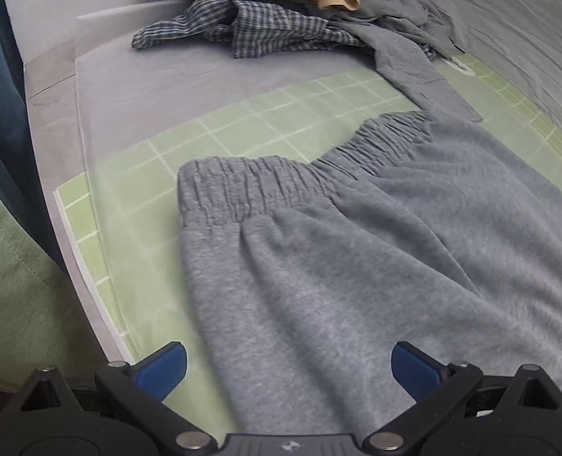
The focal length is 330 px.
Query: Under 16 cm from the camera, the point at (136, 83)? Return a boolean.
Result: false
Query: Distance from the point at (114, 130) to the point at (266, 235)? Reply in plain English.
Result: They're about 18.0 cm apart.
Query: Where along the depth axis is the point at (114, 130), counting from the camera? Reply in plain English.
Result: The point at (114, 130) sits about 25.6 cm away.
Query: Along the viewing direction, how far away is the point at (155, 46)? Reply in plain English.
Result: About 35.3 cm.
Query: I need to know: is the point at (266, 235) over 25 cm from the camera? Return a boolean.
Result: false
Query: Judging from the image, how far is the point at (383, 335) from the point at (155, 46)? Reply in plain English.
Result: About 41.2 cm, straight-line.
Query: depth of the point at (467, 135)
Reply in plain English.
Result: Looks like 27.2 cm.
